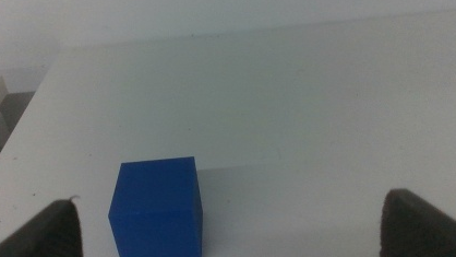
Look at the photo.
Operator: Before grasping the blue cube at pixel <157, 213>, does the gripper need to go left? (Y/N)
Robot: Y
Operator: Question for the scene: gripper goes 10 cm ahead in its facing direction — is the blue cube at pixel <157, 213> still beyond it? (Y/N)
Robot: Y
